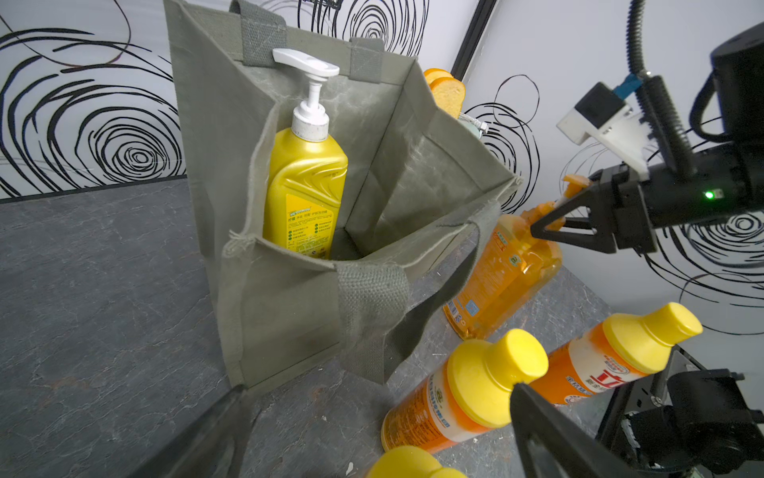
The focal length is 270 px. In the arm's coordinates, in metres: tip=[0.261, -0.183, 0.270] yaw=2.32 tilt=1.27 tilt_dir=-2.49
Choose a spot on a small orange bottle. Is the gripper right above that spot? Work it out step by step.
Small orange bottle: at (622, 351)
Spot straight below the gripper: below the picture
Offset right in the picture ≈ 0.260 m
Offset up in the picture ≈ 0.077 m
Picture right, in the arm's axes = (cos(yaw), sin(yaw)) = (cos(2.32), sin(2.32)) = (-0.681, 0.732)
Picture up, in the arm's axes = (-sin(yaw), cos(yaw)) = (-0.732, -0.681)
Move = offset right * picture right + offset up * picture up = 0.260 * (-0.681, 0.732) + 0.077 * (-0.732, -0.681) = (-0.233, 0.138) m
Target = tip + move = (0.261, -0.183) + (-0.233, 0.138) = (0.028, -0.045) m
Distance to move = sqrt((-0.233)^2 + 0.138^2) = 0.271 m
Lined up (within 0.02 m)? 0.271 >= 0.02, so no
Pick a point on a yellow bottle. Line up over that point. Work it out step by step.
Yellow bottle: at (455, 407)
Spot straight below the gripper: below the picture
Offset right in the picture ≈ 0.082 m
Offset up in the picture ≈ 0.023 m
Picture right, in the arm's axes = (cos(yaw), sin(yaw)) = (cos(2.32), sin(2.32)) = (-0.681, 0.732)
Picture up, in the arm's axes = (-sin(yaw), cos(yaw)) = (-0.732, -0.681)
Move = offset right * picture right + offset up * picture up = 0.082 * (-0.681, 0.732) + 0.023 * (-0.732, -0.681) = (-0.073, 0.044) m
Target = tip + move = (0.261, -0.183) + (-0.073, 0.044) = (0.188, -0.139) m
Distance to move = sqrt((-0.073)^2 + 0.044^2) = 0.085 m
Lined up before moving (within 0.02 m)? 0.085 >= 0.02, so no
